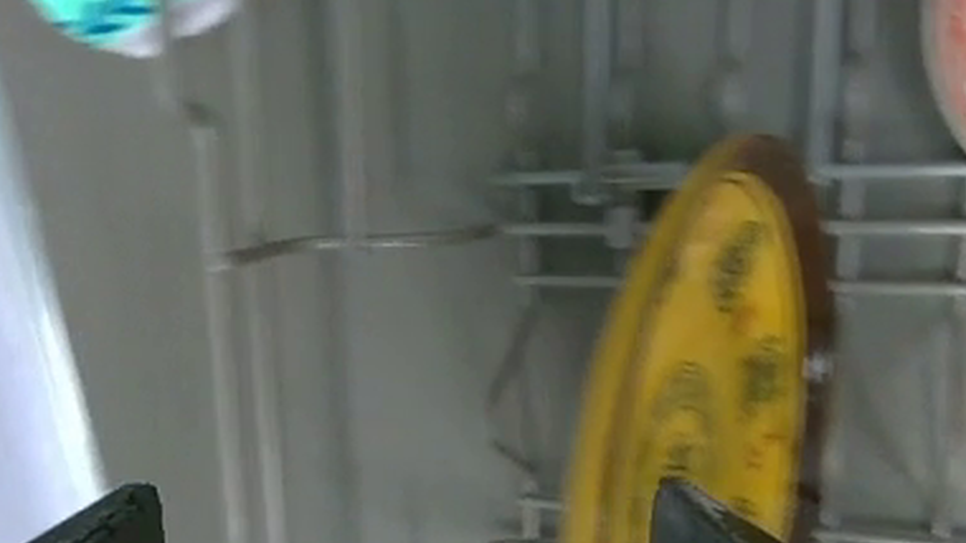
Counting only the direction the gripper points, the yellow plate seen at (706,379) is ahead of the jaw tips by 7 cm.
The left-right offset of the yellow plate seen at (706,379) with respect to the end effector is 7 cm right.
